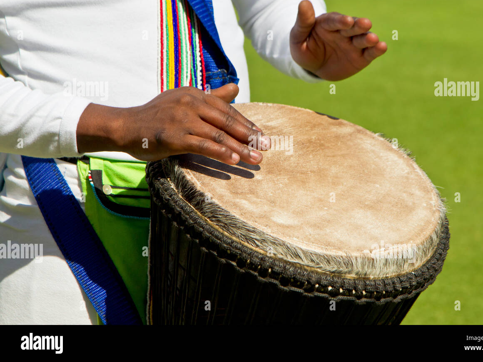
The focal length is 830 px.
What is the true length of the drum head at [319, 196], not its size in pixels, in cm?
around 31.4 cm

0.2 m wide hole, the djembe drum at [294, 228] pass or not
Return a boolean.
false

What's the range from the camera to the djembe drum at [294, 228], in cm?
around 87.6 cm

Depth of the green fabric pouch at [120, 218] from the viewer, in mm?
around 991 mm

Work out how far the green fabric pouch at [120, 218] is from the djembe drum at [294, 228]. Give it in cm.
around 23.4 cm

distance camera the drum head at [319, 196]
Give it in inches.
around 36.5 in

